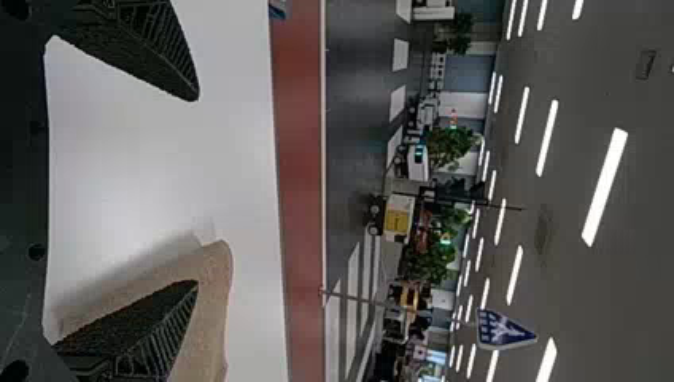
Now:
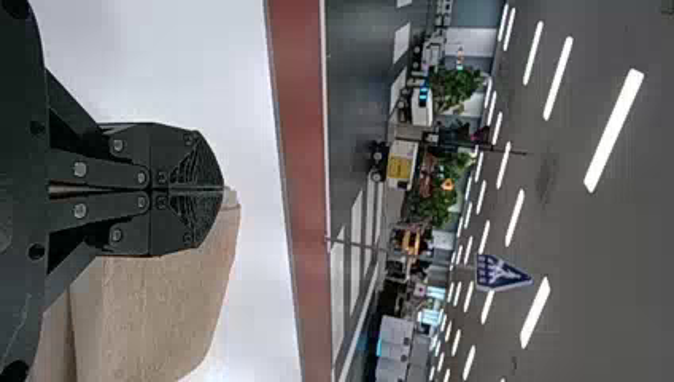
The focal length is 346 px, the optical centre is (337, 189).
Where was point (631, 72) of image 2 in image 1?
[616, 131]
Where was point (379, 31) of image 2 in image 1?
[375, 92]
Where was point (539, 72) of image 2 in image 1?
[529, 132]
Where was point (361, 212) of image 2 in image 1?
[358, 266]
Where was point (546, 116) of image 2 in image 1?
[539, 173]
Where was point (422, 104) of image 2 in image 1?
[418, 160]
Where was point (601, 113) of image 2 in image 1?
[592, 170]
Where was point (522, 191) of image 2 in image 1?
[520, 248]
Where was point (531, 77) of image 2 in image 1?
[522, 136]
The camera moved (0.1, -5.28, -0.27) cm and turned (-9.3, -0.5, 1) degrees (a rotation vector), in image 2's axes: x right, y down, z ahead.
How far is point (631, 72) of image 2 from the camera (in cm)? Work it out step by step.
Match in image 1: (616, 131)
Lens distortion: small
Without the rotation = (616, 131) rotated by (9.3, 0.5, -1) degrees = (632, 65)
Parallax in y = 65 - 72 = -7 px, too small to triangulate
Depth by eye ≈ 322.7 cm
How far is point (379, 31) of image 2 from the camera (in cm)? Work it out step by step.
Match in image 1: (375, 92)
Lens distortion: small
Without the rotation = (375, 92) rotated by (9.3, 0.5, -1) degrees = (378, 27)
Parallax in y = 27 - 31 = -4 px, too small to triangulate
Depth by eye ≈ 481.6 cm
